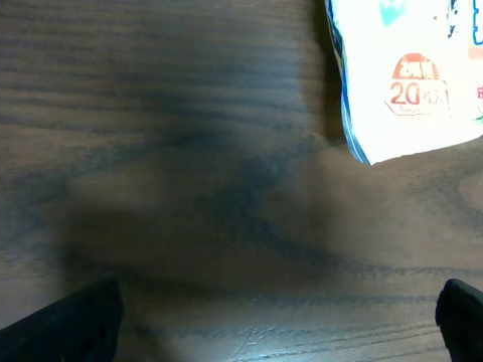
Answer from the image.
> Teleop check: in the wrist view, should I jog up or down to line up with the packet, and how far?
5.2 centimeters up
> how much left or right till im lined up with the packet
8.9 centimeters right
> Estimate how much forward motion is left before the fingertips draw level with the packet.
9.0 centimeters
